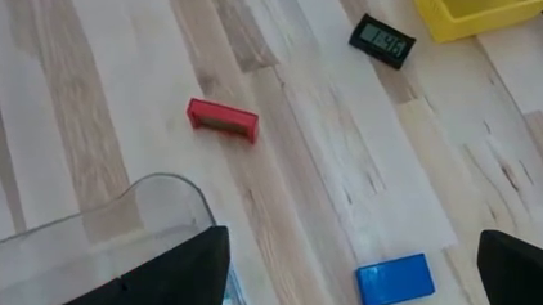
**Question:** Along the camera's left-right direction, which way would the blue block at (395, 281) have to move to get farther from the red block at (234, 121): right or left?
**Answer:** right

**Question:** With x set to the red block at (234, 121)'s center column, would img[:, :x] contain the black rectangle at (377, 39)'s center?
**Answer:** no

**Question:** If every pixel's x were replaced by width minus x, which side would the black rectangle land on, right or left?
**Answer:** left

